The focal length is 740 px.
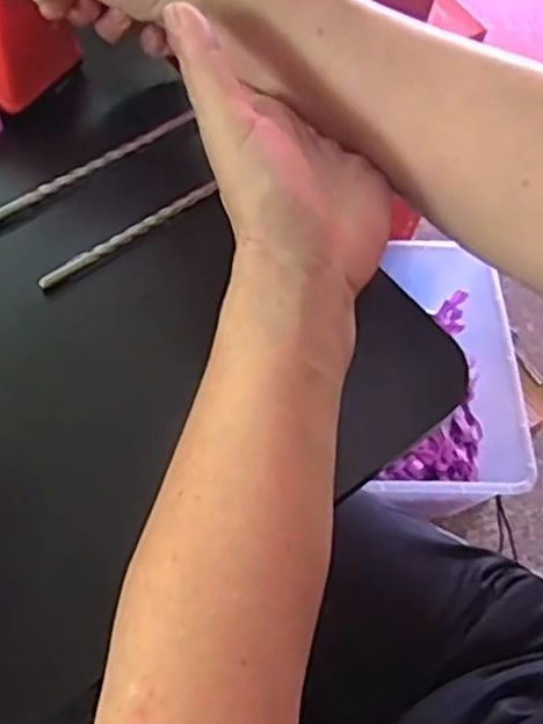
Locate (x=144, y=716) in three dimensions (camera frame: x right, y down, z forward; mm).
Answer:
(-40, 112, 221)

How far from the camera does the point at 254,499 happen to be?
0.841 feet

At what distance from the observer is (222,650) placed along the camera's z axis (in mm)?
233

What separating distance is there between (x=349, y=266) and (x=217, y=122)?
0.256 ft

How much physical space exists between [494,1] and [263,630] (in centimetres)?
198.9

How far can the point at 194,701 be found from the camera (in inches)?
8.79

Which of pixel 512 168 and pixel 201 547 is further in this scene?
pixel 512 168

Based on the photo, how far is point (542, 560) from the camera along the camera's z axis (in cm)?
112.8

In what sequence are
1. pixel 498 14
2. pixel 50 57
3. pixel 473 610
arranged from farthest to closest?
pixel 498 14, pixel 473 610, pixel 50 57

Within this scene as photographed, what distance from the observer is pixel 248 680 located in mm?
233

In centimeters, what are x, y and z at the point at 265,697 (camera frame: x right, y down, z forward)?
(-0.2, 11.2, 23.7)

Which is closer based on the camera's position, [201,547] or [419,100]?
[201,547]

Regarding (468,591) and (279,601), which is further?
(468,591)

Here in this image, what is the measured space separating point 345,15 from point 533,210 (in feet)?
0.364

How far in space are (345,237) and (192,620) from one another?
166mm

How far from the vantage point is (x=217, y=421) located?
27.7 centimetres

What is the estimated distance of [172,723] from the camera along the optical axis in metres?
0.219

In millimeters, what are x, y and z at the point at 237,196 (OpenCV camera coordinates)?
(-14, -65, 304)

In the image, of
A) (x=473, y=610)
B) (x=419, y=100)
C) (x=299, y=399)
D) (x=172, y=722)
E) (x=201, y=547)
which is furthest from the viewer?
(x=473, y=610)

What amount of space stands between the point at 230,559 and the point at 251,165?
0.153m

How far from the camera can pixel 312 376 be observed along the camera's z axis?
29.0 cm

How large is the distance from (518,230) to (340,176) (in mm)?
78

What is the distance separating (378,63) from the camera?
0.323 m
